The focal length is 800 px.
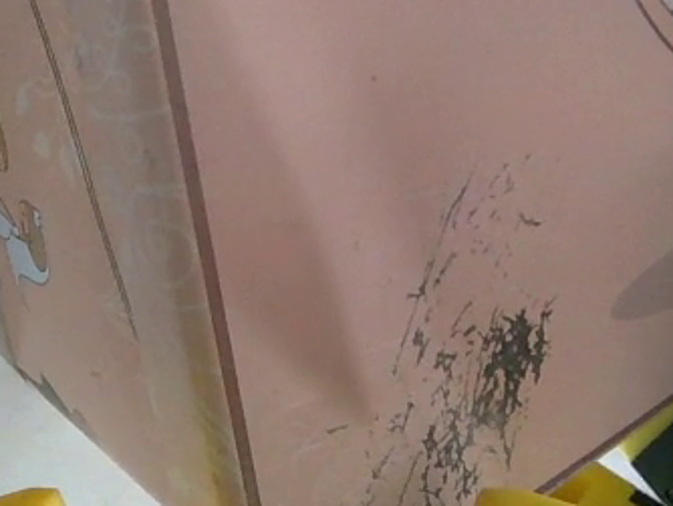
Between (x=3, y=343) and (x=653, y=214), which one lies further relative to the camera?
(x=3, y=343)

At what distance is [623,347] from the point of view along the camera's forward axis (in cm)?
12.2

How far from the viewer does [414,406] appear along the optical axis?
96 mm

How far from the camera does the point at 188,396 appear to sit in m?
0.080

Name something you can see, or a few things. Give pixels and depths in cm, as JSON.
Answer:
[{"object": "pink case", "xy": [458, 156], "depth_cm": 9.4}]

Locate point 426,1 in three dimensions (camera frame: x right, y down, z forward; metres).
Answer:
(0.010, -0.027, 0.087)

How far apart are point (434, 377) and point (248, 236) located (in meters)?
0.033

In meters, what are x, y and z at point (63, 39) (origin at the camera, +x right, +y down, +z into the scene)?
(-0.029, -0.023, 0.081)

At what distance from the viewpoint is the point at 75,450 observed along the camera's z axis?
0.159 m

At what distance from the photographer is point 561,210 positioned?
107 mm

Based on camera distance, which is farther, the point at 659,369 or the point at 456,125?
the point at 659,369

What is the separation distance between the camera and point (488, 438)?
0.345ft

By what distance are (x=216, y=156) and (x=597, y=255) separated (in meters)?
0.063

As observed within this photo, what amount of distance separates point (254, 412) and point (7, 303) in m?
0.075

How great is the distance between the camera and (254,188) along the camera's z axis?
77 millimetres

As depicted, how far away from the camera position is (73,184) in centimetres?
9.1

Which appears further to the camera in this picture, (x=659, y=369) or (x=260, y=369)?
(x=659, y=369)
